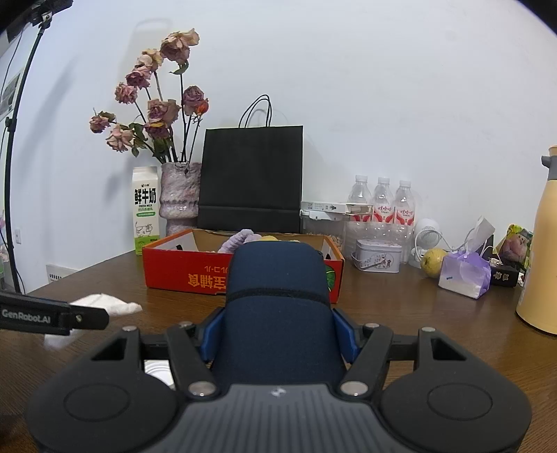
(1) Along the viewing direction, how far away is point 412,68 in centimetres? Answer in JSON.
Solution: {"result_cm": 55.9}
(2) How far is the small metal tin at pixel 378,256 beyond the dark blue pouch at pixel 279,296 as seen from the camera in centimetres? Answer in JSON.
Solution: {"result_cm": 43.4}
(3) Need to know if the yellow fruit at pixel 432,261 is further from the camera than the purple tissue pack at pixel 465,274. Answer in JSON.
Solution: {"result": true}
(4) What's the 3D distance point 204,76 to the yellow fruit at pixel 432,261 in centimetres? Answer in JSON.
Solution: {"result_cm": 82.5}
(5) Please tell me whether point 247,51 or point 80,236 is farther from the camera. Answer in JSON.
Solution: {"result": "point 80,236"}
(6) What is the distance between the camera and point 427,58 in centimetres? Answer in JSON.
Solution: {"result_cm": 53.8}
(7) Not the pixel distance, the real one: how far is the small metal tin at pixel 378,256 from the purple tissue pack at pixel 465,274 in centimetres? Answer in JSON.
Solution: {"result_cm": 20.7}
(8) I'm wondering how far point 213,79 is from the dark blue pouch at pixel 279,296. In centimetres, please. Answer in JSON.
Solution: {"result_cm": 78.8}
